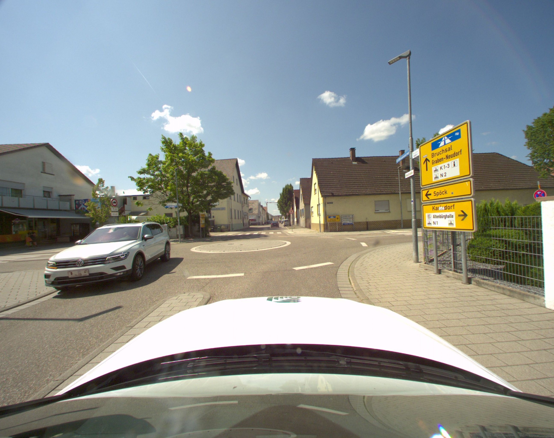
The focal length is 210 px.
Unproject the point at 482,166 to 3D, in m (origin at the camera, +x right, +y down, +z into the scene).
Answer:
(24.25, -6.02, 24.88)

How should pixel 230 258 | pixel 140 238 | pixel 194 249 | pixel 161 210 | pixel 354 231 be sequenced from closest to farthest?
pixel 140 238 < pixel 230 258 < pixel 194 249 < pixel 354 231 < pixel 161 210

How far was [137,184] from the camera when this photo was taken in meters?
19.3

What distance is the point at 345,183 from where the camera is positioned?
75.8ft

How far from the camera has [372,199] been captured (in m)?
22.3

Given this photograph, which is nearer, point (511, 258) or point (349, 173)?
point (511, 258)

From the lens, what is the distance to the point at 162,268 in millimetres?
7266

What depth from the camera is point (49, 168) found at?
21990 millimetres

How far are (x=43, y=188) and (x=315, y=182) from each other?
2920cm

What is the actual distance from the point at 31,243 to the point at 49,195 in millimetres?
6490

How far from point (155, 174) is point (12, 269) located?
13994mm

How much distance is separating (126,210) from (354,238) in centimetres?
3706

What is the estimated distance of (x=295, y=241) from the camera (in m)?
13.3

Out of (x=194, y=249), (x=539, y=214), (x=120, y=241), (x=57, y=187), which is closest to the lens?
(x=539, y=214)

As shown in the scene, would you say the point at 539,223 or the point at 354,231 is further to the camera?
the point at 354,231

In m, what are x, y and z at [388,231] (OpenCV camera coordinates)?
(10.07, 1.29, 19.38)

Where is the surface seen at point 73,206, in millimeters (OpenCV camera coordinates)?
(-23052, -1183, 23014)

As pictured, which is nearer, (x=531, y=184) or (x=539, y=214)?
(x=539, y=214)

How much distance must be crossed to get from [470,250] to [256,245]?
29.2 ft

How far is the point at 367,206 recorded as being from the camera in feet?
72.9

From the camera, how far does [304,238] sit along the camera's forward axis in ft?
50.6

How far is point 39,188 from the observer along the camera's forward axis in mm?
20965

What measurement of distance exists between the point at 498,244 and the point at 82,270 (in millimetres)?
10532
